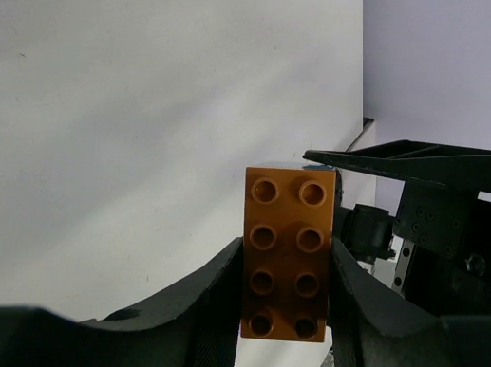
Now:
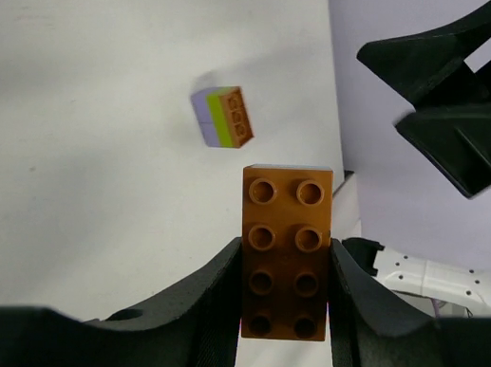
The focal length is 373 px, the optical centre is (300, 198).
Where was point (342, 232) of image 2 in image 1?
[354, 190]
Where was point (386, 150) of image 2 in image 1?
[413, 98]
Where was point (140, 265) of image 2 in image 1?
[130, 251]
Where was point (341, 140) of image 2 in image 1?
[362, 83]
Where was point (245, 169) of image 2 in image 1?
moved
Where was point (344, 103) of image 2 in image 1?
[370, 40]
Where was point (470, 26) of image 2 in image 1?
moved
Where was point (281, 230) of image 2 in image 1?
moved
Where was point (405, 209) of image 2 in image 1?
hidden
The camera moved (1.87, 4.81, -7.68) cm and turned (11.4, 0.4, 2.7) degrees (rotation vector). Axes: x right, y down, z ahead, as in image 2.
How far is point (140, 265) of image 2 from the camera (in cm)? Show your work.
Match in image 1: (130, 251)
Lens distortion: small
Without the rotation = (130, 251) rotated by (-11.4, -0.4, -2.7) degrees = (122, 339)
Parallax in y = 339 - 265 = 74 px
Pixels from centre = 339 - 198 = 141 px
Depth = (focal length * move down - pixels from centre * move ahead) / parallax = (373 * 4.81 - 141 * (-7.68)) / 74 = (1794.13 - (-1082.88)) / 74 = 2877.01 / 74 = 38.9 cm
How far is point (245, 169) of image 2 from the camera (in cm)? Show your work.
Match in image 1: it moved, so can't triangulate
Depth by eye: about 12.5 cm
